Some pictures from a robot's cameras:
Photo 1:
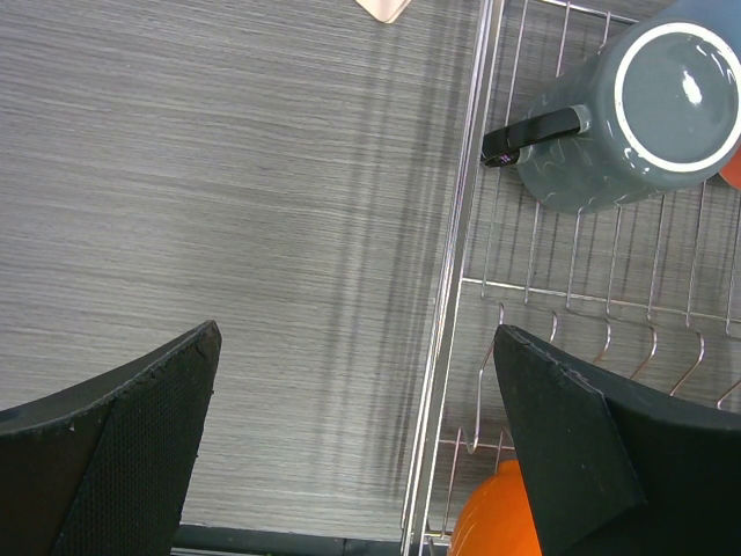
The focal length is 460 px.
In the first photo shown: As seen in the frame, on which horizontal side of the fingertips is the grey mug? Right.
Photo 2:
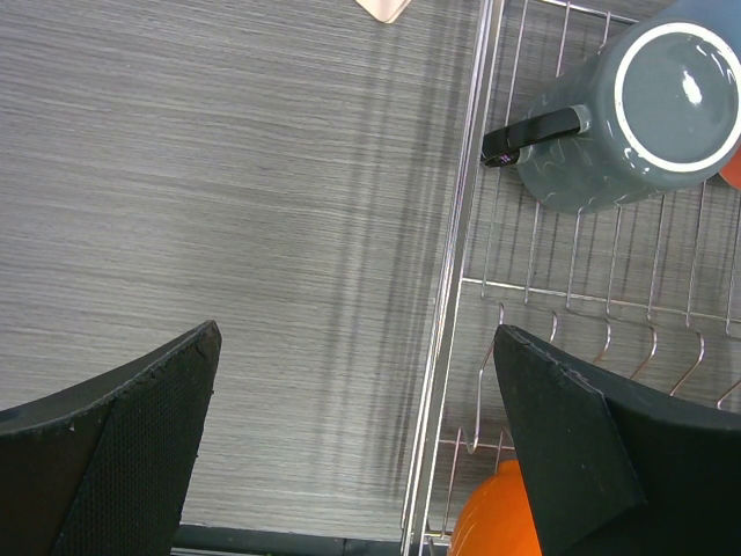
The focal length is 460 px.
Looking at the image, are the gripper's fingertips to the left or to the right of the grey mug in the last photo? Left.
